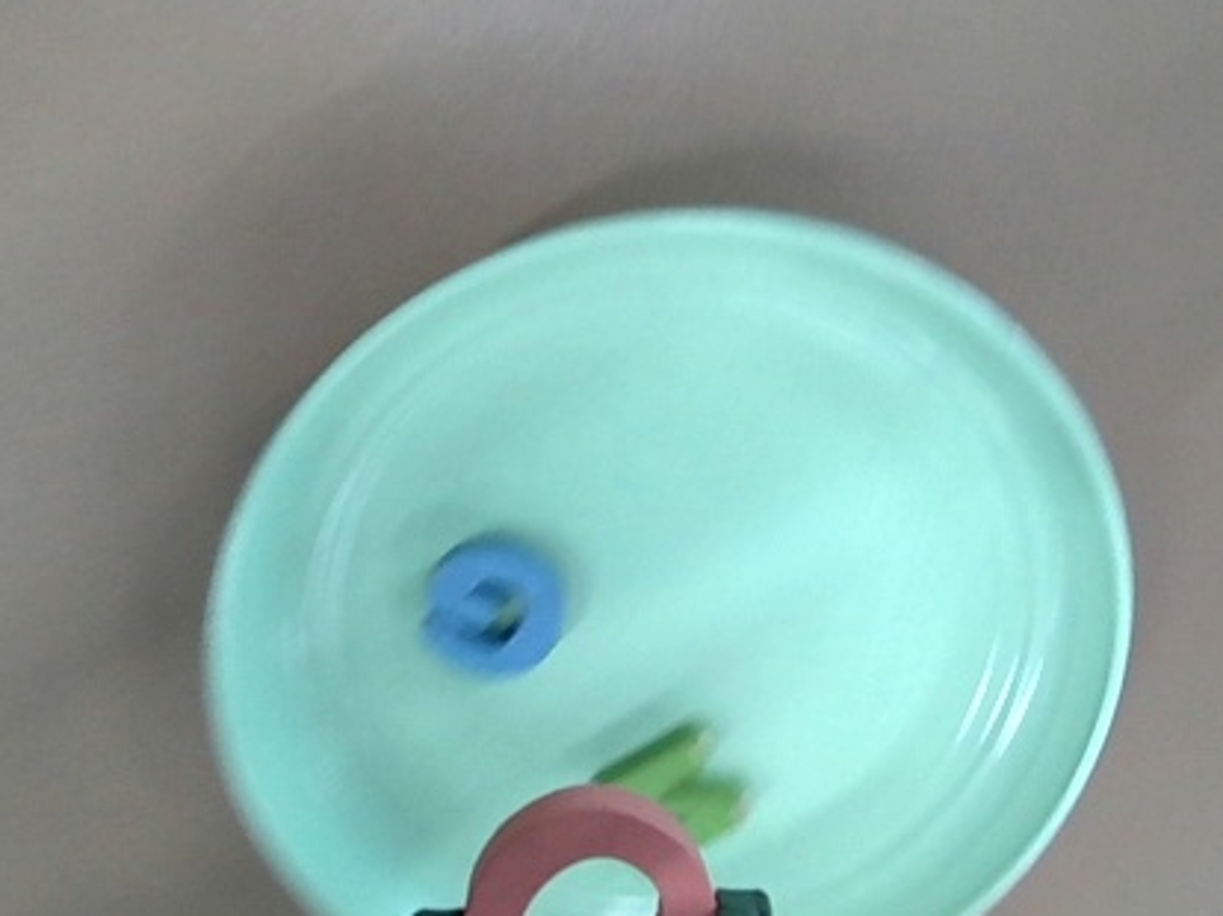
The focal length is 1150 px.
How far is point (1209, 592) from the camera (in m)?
0.274
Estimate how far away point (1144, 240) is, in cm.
24.0
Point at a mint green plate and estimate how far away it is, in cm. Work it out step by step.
Pixel: (816, 497)
Endpoints: (226, 541), (1127, 646)
Apparent size = √((1127 - 226)² + (646 - 541)²) = 907 px
Real size ≈ 19.0 cm
Depth = focal length × real size / apparent size = 1150 × 19.0 / 907 = 24.1 cm
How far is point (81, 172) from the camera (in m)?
0.218
